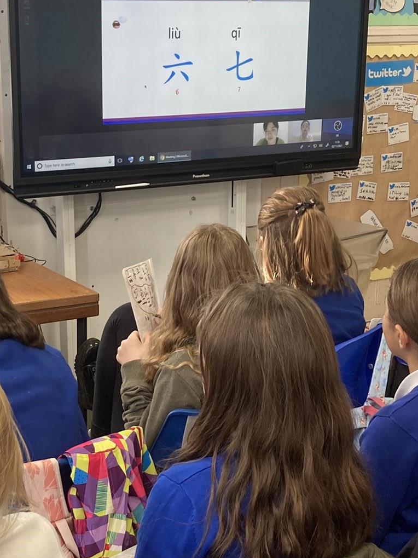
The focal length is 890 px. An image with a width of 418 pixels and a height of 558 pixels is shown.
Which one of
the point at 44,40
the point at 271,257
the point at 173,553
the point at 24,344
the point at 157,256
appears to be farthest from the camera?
the point at 157,256

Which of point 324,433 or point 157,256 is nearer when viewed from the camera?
point 324,433

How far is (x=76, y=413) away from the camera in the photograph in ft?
6.53

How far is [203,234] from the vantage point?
7.28 feet

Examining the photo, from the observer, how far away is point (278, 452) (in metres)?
1.38

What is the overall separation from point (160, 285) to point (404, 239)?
130cm

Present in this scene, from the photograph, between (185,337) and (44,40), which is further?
(44,40)

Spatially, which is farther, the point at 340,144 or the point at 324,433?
the point at 340,144

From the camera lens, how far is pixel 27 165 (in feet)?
10.7

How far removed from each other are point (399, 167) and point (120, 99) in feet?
5.20

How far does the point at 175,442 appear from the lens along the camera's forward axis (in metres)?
1.87

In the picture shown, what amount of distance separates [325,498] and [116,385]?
4.16 ft

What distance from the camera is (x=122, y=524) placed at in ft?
5.75

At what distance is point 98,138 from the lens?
342 centimetres

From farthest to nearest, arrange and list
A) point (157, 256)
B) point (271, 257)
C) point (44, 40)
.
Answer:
point (157, 256) → point (44, 40) → point (271, 257)

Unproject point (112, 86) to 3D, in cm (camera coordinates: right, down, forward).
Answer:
(-37, -73, 340)

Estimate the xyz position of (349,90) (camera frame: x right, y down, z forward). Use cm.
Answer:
(61, -82, 399)

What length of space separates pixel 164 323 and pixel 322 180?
219 cm

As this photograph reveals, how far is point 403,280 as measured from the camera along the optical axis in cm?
179

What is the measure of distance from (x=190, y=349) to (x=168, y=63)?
180cm

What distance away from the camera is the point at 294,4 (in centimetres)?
377

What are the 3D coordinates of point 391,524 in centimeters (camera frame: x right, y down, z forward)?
(35, 47, 173)

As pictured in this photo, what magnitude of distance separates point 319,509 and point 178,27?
2.57 m
